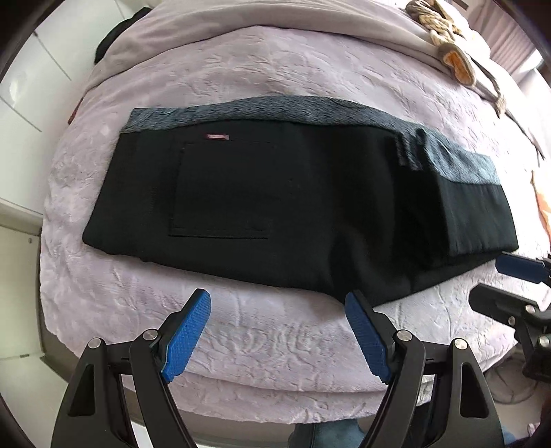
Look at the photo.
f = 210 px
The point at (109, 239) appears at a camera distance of 17.8 centimetres.
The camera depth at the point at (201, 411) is 15.4 centimetres.
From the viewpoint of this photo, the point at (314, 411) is 16.3 centimetres away.
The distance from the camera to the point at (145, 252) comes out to 17.7 centimetres.
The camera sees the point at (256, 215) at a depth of 18.7 centimetres.
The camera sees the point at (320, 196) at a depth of 19.2 centimetres.
